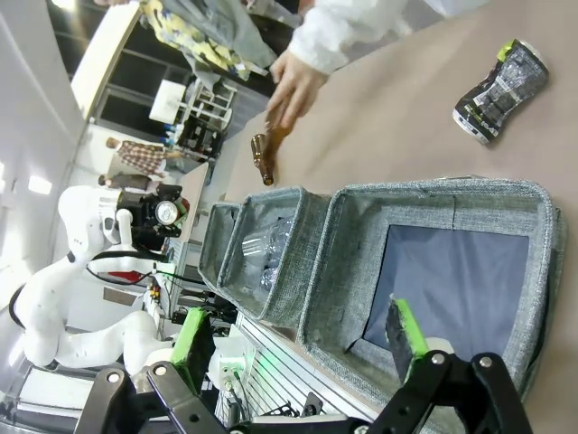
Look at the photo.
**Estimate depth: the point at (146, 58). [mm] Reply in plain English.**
Maybe 4793 mm.

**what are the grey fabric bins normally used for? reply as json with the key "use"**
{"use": "storing and sorting items"}

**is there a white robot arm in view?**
yes, there is

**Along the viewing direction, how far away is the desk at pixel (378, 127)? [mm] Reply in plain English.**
Depth: 523 mm.

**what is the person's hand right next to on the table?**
a small brown bottle

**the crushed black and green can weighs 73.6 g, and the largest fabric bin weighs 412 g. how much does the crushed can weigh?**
73.6 g

